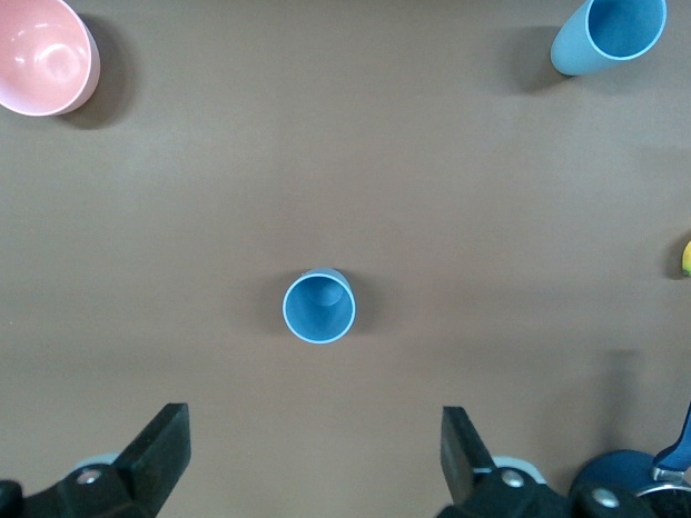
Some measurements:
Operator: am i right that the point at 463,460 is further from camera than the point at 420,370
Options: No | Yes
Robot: No
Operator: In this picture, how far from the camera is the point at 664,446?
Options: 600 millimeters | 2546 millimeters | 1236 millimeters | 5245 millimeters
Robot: 600 millimeters
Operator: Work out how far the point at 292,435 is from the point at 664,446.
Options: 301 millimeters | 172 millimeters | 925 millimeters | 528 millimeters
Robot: 528 millimeters
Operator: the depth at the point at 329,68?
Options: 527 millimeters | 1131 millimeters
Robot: 527 millimeters
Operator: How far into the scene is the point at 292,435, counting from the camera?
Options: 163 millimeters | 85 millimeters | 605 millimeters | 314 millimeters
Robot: 605 millimeters
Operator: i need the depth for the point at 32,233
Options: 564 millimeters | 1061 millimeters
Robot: 564 millimeters
